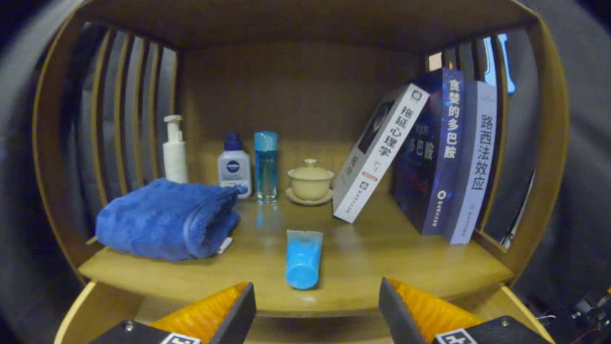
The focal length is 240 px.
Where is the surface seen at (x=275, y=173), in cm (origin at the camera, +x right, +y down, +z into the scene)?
(-5.5, 0.2, 43.2)

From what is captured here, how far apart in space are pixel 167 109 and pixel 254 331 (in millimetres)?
471

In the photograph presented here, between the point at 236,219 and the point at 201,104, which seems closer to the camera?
the point at 236,219

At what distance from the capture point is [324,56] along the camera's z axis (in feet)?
1.490

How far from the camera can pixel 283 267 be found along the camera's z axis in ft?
0.783

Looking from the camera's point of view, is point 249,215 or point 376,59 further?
point 376,59

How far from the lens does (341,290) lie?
0.199m

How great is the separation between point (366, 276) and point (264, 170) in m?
0.273

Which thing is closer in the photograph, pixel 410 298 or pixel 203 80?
pixel 410 298

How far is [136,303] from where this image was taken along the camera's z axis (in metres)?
0.229

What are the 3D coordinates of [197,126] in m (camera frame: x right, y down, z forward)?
(-0.231, -0.116, 0.475)

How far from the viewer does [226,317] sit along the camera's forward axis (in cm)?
9.0

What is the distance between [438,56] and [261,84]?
0.382 meters

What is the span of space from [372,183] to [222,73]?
1.293 ft

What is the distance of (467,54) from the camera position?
0.292 metres

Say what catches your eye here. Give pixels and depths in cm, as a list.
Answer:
- wooden counter (372, 265): 24.1 cm
- blue cap (233, 142): 42.3 cm
- saucer (318, 202): 41.0 cm

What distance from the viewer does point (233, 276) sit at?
8.56 inches

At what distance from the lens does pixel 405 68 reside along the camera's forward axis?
1.522ft
